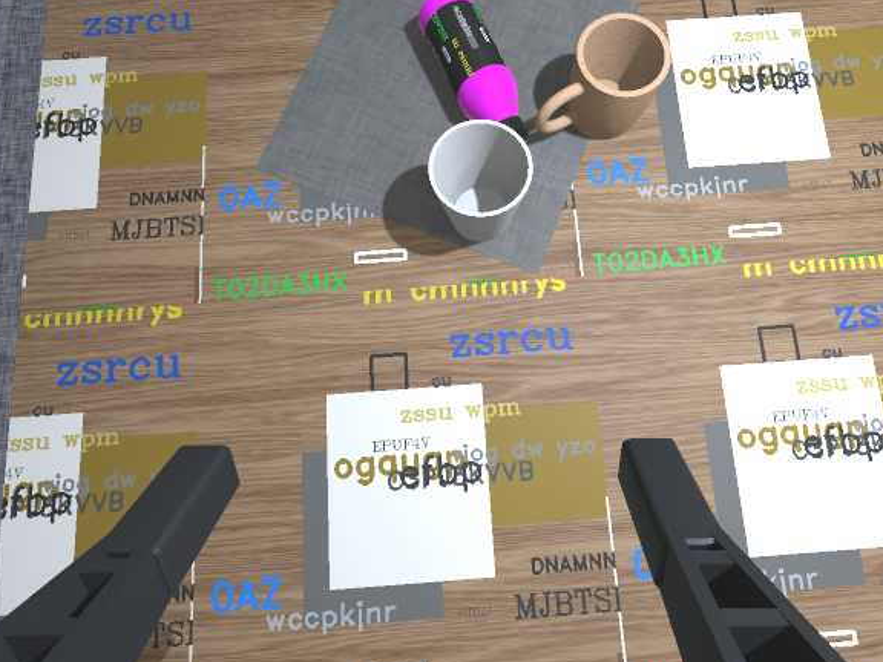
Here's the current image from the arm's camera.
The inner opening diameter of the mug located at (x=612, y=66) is 6.3 centimeters.
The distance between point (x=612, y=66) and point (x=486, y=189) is 15.5 centimeters.
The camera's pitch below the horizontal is 80°.
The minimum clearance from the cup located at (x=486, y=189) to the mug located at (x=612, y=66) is 4.4 centimeters.
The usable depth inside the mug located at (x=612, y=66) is 6.8 centimeters.
